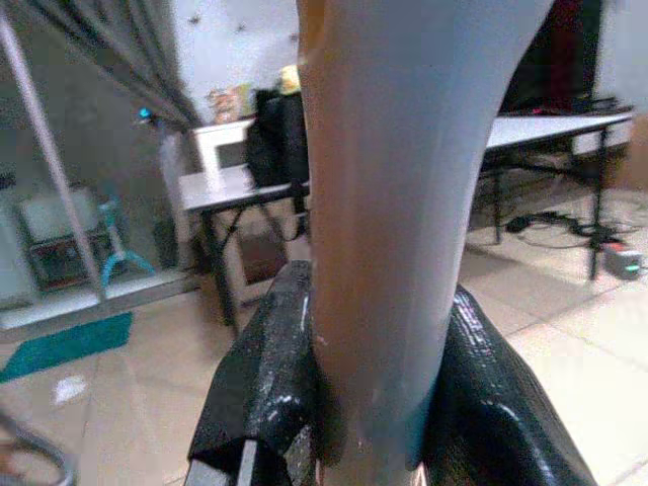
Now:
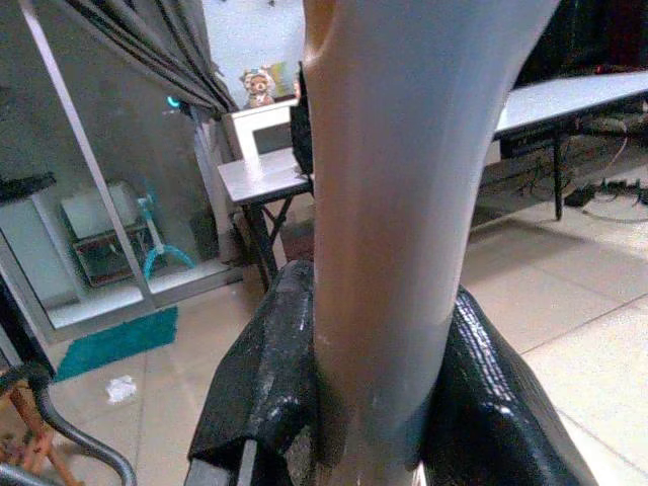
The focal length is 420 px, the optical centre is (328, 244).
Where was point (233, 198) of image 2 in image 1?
[188, 207]
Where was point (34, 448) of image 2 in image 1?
out of view
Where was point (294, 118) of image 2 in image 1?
[249, 137]
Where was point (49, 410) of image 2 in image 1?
out of view
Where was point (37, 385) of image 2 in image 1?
out of view
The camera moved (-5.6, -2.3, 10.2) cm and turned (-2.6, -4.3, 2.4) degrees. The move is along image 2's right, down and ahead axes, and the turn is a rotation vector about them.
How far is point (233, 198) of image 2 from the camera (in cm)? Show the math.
Same point in image 1: (188, 207)
Lens distortion: small
Corrected for the turn = (188, 207) rotated by (2.6, 4.3, -2.4) degrees = (220, 194)
Parallax in x = 220 - 233 = -13 px
Pixels from centre = 220 - 328 = -108 px
Depth = (focal length * move right - pixels from centre * move ahead) / parallax = (420 * (-5.6) - (-108) * 10.2) / (-13) = (-2352 - (-1101.6)) / (-13) = -1250.4 / (-13) = 96.2 cm
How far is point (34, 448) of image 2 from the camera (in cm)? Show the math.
Same point in image 1: out of view, so can't triangulate
Estimated depth ~ 96.4 cm
